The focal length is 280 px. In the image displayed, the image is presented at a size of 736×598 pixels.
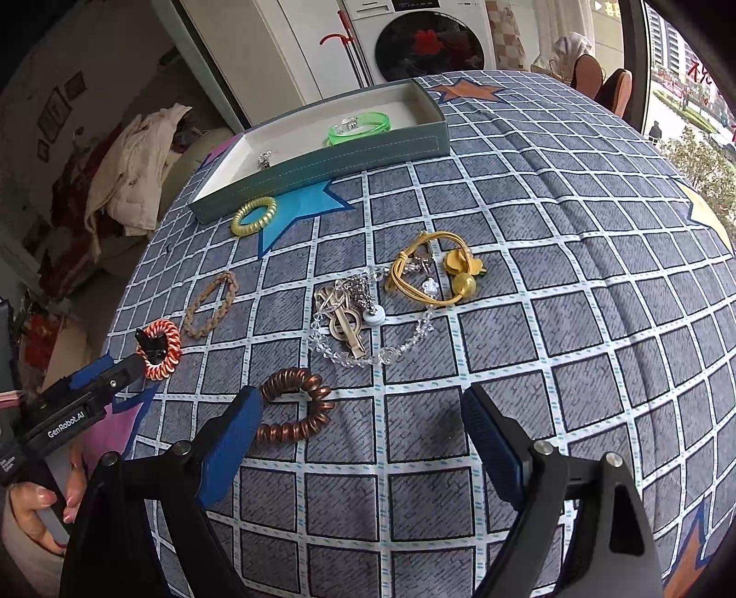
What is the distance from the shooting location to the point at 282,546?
105 mm

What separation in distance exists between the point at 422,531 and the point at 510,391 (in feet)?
0.252

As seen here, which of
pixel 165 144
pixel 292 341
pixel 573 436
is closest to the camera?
pixel 573 436

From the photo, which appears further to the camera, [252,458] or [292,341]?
[292,341]

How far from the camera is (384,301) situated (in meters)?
0.164

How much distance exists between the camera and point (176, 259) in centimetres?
28.3

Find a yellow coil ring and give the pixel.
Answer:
(254, 215)

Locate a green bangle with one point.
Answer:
[359,128]

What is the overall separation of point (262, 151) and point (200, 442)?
0.422 metres

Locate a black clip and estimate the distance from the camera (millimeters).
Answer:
(158, 347), 191 millimeters

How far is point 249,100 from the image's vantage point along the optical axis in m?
0.849

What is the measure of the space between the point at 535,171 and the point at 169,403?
355 millimetres

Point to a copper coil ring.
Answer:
(294,411)

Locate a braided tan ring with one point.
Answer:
(212,303)

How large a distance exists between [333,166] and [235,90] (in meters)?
1.061

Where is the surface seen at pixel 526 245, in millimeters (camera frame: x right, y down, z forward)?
(106, -44, 155)

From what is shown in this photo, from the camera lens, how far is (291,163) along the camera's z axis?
0.236 meters

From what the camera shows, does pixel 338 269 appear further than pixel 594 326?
Yes

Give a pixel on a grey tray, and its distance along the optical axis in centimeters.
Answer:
[321, 158], 23.4 centimeters

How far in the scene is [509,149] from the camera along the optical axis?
208 millimetres

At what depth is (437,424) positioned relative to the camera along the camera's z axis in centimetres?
12.1

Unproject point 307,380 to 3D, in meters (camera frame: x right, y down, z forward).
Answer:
(-0.026, 0.033, 0.137)

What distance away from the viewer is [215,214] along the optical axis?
0.926ft
